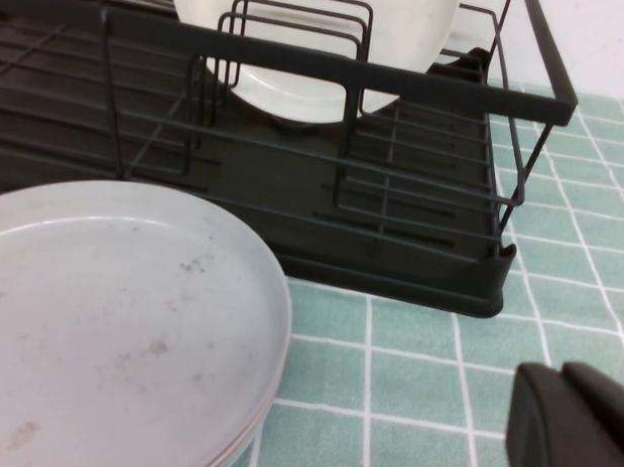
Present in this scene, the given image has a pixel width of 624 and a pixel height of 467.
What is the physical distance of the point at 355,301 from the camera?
1.119 ft

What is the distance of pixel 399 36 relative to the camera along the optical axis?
399mm

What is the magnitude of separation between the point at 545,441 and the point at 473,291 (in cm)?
26.3

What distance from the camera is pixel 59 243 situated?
32.2 cm

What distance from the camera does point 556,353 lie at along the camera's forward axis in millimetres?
337

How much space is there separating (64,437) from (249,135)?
9.97 inches

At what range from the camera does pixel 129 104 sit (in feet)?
1.48

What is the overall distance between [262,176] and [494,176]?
16.7cm

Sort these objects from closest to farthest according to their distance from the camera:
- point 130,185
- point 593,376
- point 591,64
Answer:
1. point 593,376
2. point 130,185
3. point 591,64

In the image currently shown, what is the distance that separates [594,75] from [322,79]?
1.418ft

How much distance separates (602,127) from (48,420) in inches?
20.05

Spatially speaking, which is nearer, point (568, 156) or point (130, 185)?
point (130, 185)

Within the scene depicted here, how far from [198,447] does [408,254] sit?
16.8cm

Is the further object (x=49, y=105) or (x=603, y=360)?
(x=49, y=105)

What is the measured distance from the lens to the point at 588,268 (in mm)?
400

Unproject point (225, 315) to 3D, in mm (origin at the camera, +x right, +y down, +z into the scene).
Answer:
(-43, 40, 298)

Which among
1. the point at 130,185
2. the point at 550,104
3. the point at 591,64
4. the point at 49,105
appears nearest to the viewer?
the point at 550,104

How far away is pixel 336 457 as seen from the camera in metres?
0.27

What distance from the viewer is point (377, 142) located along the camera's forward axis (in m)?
0.45

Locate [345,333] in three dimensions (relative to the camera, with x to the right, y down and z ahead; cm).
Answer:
(1.8, 5.3, 32.3)

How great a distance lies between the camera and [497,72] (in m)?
0.57

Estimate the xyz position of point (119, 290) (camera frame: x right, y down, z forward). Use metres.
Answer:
(-0.097, 0.029, 0.306)
